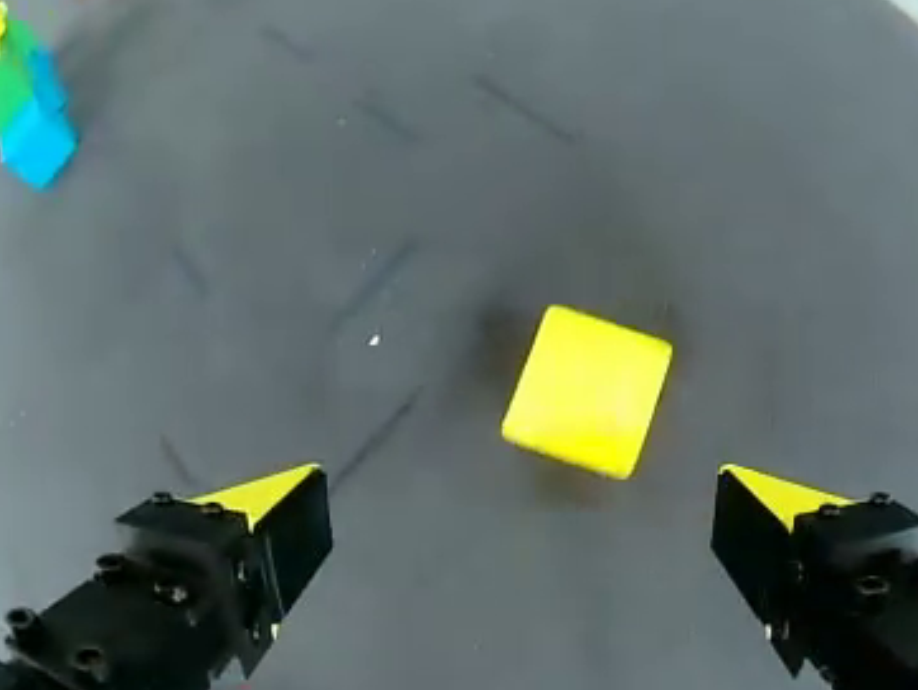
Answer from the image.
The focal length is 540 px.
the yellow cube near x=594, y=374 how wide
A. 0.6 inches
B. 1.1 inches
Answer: B
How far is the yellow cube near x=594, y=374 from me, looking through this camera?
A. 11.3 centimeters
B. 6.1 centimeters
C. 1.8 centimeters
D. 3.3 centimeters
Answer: A
